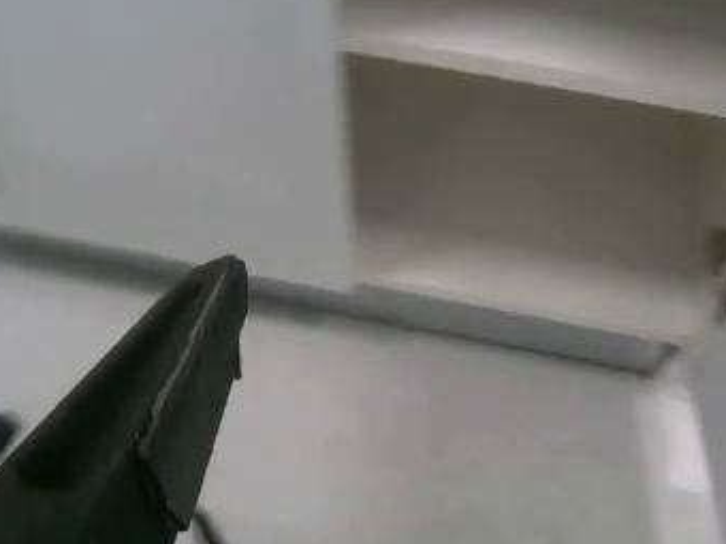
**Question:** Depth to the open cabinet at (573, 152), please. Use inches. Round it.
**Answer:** Depth: 34in.

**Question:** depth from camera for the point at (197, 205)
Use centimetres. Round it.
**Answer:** I'd estimate 78cm.

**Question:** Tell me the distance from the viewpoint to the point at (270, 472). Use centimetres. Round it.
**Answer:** The camera is 77cm from the point at (270, 472).

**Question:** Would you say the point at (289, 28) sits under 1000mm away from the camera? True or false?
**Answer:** True.

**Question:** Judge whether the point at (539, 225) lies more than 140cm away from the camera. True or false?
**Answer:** False.

